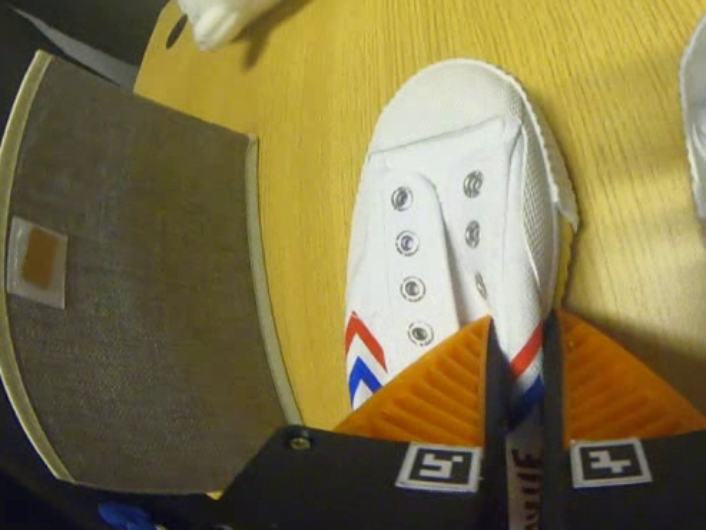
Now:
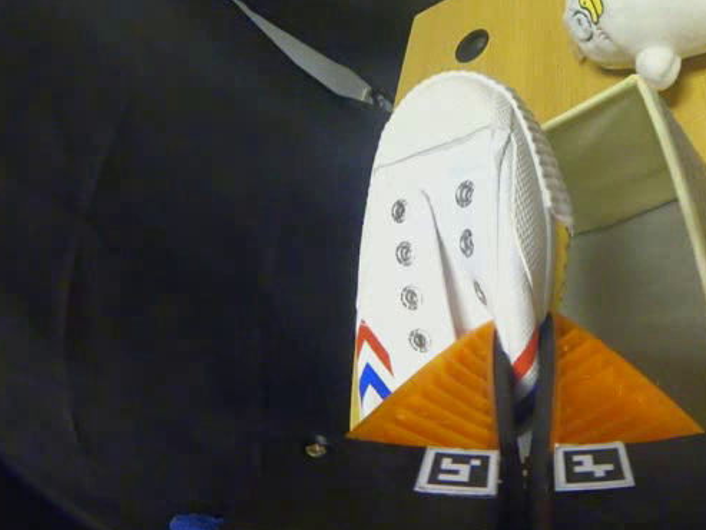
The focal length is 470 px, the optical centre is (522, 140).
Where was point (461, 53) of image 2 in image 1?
[170, 40]
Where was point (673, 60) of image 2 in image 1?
[226, 18]
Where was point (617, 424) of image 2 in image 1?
on the gripper
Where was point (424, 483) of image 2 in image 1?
on the gripper
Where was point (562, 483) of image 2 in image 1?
on the gripper
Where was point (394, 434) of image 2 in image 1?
on the gripper
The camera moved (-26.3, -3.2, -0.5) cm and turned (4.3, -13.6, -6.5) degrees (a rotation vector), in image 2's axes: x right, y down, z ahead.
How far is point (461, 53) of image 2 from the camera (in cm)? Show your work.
Match in image 1: (170, 40)
Lens distortion: too large to triangulate
Depth by eye ≈ 63.2 cm
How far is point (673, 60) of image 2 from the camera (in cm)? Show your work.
Match in image 1: (226, 18)
Lens distortion: too large to triangulate
Depth by eye ≈ 35.9 cm
